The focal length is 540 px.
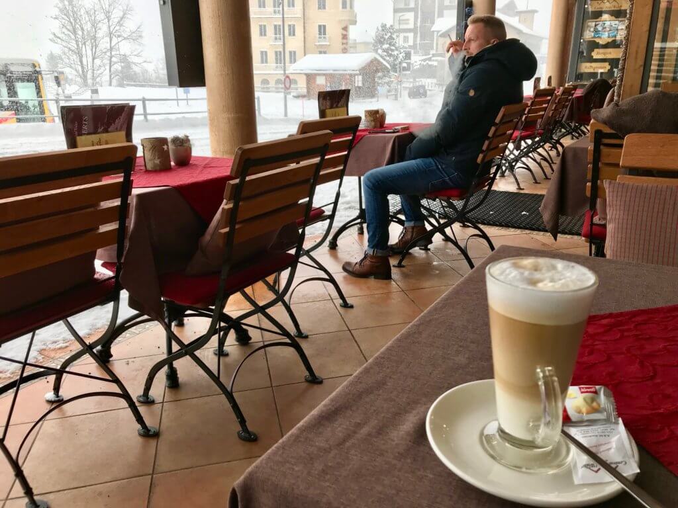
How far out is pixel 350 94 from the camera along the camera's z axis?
349 cm

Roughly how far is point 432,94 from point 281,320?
591 centimetres

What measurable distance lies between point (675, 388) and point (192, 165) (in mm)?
1923

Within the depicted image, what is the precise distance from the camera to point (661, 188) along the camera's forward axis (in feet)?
4.80

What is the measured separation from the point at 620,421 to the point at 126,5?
338cm

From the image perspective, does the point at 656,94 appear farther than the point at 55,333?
No

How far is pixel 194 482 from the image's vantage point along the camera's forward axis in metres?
1.57

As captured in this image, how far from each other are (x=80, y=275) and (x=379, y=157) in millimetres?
1953

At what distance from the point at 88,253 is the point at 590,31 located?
12.8 metres

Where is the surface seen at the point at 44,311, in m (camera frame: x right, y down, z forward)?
(-0.82, 0.16, 1.51)

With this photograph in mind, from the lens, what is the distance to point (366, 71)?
18.6 ft

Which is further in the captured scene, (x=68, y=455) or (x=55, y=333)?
(x=55, y=333)

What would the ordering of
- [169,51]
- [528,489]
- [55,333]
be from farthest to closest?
1. [169,51]
2. [55,333]
3. [528,489]

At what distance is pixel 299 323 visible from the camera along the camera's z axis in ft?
8.50

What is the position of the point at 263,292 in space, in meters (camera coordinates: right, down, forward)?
(-0.41, 0.21, 2.94)

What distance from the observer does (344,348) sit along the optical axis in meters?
2.34

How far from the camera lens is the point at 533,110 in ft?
16.7

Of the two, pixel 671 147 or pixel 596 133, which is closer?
pixel 671 147

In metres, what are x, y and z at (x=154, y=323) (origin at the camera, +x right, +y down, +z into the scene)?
(-0.90, 0.34, 2.63)

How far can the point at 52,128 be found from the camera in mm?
2168

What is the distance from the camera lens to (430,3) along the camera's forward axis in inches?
276

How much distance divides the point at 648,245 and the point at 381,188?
5.68 ft

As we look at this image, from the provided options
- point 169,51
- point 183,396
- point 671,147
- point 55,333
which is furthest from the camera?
point 169,51
